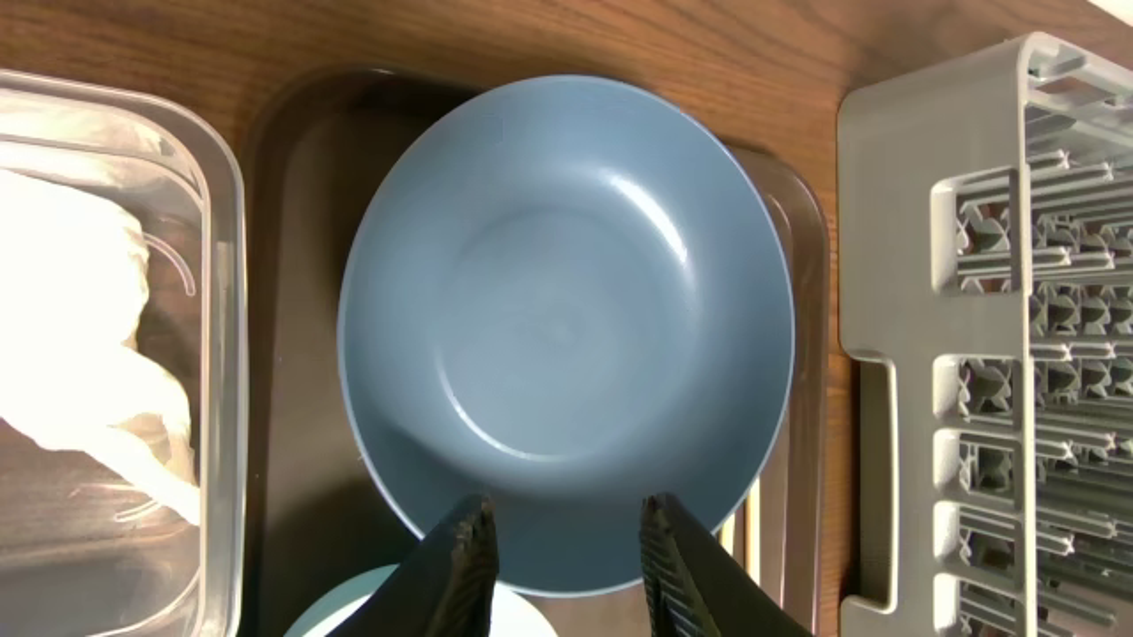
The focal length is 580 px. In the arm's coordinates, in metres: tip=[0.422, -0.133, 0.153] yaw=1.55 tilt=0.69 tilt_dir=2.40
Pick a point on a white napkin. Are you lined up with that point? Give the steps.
White napkin: at (80, 383)
Going straight down, the gripper lands at: (394, 422)
Error right in the picture ~ -0.092 m
Error up in the picture ~ 0.016 m
Picture right, in the arm's axes = (cos(yaw), sin(yaw)) = (cos(1.55), sin(1.55)) = (0.021, 1.000)
Picture up, in the arm's axes = (-sin(yaw), cos(yaw)) = (-1.000, 0.021)
Move = error right * picture right + error up * picture up = -0.092 * (0.021, 1.000) + 0.016 * (-1.000, 0.021) = (-0.018, -0.092) m
New position = tip + move = (0.422, -0.133) + (-0.018, -0.092) = (0.404, -0.225) m
Length of the move = sqrt((-0.018)**2 + (-0.092)**2) = 0.094 m
Lined up (within 0.02 m)? 0.094 >= 0.02, so no
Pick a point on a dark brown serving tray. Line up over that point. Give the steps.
Dark brown serving tray: at (344, 122)
Going straight down, the gripper lands at: (394, 422)
Error right in the picture ~ -0.017 m
Error up in the picture ~ 0.117 m
Picture right, in the arm's axes = (cos(yaw), sin(yaw)) = (cos(1.55), sin(1.55)) = (0.021, 1.000)
Picture up, in the arm's axes = (-sin(yaw), cos(yaw)) = (-1.000, 0.021)
Move = error right * picture right + error up * picture up = -0.017 * (0.021, 1.000) + 0.117 * (-1.000, 0.021) = (-0.117, -0.015) m
New position = tip + move = (0.422, -0.133) + (-0.117, -0.015) = (0.305, -0.148) m
Length of the move = sqrt((-0.117)**2 + (-0.015)**2) = 0.118 m
Lined up to begin with (within 0.02 m)? 0.118 >= 0.02, so no
